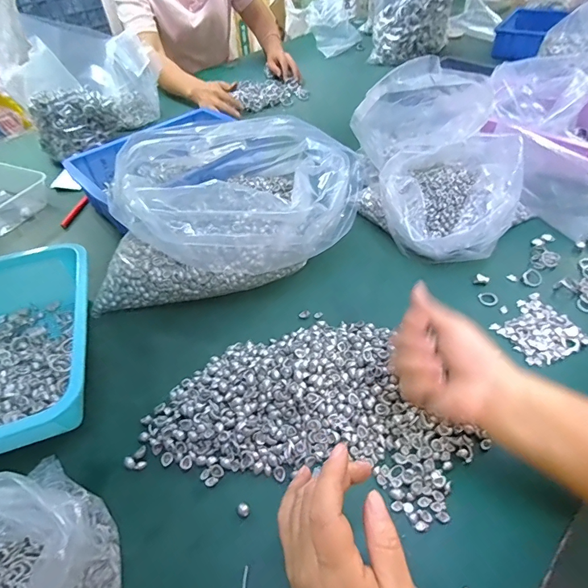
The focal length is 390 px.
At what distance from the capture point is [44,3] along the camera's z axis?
6.581 feet

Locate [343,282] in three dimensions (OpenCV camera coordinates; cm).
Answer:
(6.9, -1.5, 54.0)

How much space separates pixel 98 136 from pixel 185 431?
2.152 ft

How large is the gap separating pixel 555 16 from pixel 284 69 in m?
0.79

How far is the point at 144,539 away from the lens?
1.091ft

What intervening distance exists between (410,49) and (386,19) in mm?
104

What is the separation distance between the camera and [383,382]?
40.2 centimetres

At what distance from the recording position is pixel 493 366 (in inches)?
11.81

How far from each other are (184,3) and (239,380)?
3.637ft

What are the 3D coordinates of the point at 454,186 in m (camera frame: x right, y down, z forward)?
(0.230, -0.154, 0.554)

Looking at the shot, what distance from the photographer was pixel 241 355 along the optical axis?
45.1 centimetres

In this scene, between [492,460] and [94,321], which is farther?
[94,321]

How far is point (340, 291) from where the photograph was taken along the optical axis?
1.731 feet

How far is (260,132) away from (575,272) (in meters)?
0.46

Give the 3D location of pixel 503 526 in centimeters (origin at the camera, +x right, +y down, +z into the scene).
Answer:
(17.7, 19.6, 32.7)

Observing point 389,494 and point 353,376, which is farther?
point 353,376

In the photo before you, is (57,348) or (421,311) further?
(57,348)

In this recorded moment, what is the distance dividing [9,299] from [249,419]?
374mm

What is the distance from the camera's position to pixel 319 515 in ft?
0.72

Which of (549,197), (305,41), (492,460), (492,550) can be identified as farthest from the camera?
(305,41)

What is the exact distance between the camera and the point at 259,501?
0.35 metres

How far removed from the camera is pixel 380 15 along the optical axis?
1.08 m

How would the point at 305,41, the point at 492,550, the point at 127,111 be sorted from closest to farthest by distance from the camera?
the point at 492,550 → the point at 127,111 → the point at 305,41
